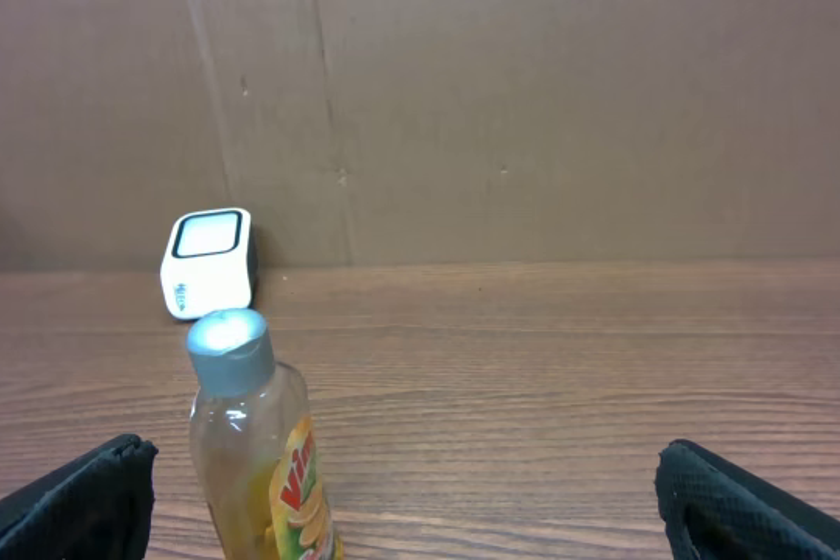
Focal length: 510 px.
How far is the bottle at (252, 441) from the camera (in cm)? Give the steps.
Physical size ~ 4.8 cm
Edge pixels: (191, 455), (310, 428)
Size in pixels = sqrt((310 - 191)**2 + (455 - 428)**2) = 122 px
Depth = focal length * physical size / size in pixels = 510 * 4.8 / 122 = 20.1 cm
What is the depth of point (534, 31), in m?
0.520
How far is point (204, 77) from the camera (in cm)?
58.1
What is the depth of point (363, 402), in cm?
40.7
